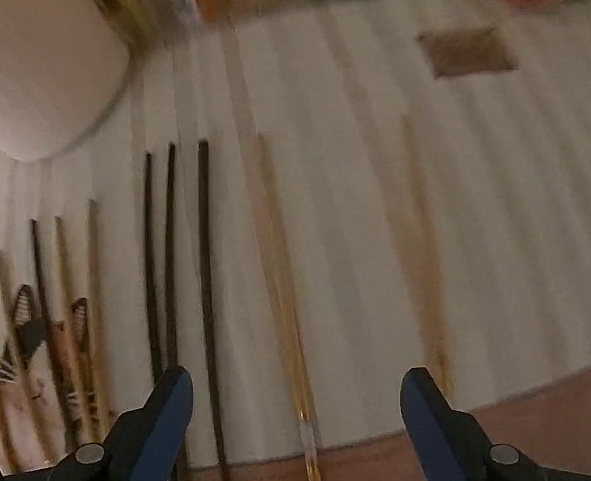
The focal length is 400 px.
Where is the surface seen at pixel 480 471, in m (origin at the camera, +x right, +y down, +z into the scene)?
(0.036, 0.044, 0.063)

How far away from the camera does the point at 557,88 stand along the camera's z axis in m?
0.27

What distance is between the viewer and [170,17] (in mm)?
296

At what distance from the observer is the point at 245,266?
248 millimetres

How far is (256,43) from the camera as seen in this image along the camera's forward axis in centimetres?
29.4

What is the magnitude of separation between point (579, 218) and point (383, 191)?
5.74 inches

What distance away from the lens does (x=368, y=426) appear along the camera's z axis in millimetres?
220

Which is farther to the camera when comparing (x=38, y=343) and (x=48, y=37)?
(x=38, y=343)

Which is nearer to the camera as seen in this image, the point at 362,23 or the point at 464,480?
the point at 464,480

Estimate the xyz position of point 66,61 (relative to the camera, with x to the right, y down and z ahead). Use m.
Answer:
(-0.159, -0.127, 0.232)

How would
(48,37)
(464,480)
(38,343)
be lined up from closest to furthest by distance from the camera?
1. (464,480)
2. (48,37)
3. (38,343)

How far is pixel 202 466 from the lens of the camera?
226mm

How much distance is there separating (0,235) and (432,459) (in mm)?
350

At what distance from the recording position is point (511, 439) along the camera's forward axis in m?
0.21

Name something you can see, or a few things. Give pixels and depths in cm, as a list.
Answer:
- striped white cloth [526, 193]: 24.2 cm

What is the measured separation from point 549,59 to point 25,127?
41.4 cm

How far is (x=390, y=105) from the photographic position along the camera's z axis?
0.27 m

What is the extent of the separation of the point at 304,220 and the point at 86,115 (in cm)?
18.6
